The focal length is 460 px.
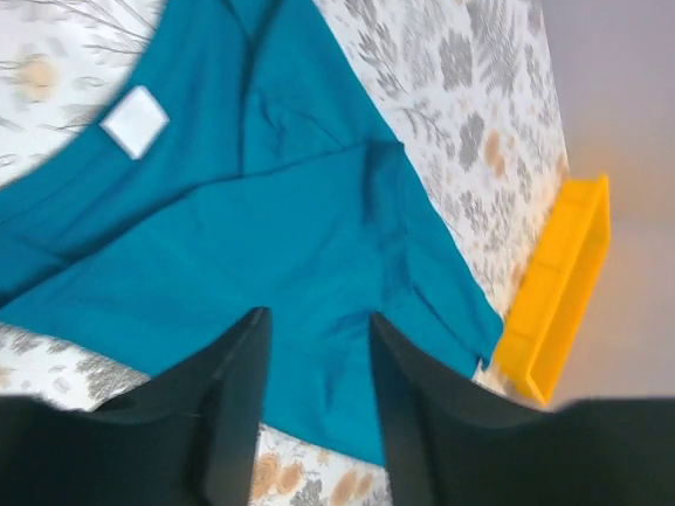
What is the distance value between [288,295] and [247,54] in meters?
0.152

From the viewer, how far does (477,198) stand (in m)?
0.544

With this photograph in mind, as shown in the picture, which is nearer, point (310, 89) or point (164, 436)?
point (164, 436)

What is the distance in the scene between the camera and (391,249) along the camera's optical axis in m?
0.387

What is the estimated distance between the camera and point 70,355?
0.710 feet

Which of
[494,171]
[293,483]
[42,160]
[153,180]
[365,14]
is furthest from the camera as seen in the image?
[494,171]

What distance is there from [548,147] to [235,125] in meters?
0.583

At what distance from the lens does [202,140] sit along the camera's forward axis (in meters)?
0.242

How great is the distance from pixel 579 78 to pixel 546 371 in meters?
0.528

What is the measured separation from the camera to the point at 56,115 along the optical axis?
188 mm

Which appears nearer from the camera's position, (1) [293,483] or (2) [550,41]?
(1) [293,483]

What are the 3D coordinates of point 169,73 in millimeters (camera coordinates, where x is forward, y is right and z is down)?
(220, -82, -87)

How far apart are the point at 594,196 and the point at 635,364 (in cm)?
33.3

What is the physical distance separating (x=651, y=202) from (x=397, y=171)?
71.6 cm

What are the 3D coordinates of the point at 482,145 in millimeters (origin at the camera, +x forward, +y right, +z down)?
(519, 161, -120)

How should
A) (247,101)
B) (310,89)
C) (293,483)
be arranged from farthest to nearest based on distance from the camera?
(293,483) > (310,89) > (247,101)

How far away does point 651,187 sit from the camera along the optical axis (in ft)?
2.679

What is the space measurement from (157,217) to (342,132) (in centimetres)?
15.0

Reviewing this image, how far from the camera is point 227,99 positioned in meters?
0.248

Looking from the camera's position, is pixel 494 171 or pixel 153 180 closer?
pixel 153 180

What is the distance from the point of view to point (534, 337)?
706 millimetres

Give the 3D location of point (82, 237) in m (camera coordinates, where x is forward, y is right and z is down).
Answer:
(0.204, -0.116, -0.007)

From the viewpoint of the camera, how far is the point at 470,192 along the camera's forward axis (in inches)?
20.67
